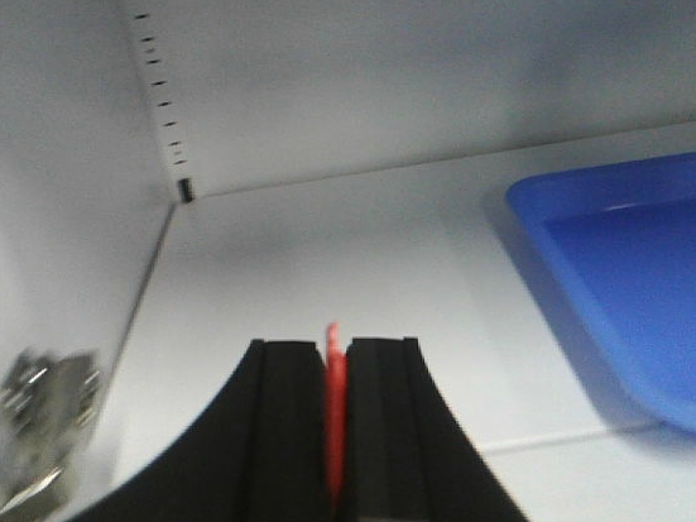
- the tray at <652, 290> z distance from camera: 40.2 centimetres
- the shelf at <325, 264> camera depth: 48.9 centimetres
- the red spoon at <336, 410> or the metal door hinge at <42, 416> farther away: The metal door hinge
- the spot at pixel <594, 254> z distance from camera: 44.3 centimetres
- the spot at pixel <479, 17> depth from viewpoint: 56.4 centimetres
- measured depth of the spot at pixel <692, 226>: 46.1 centimetres
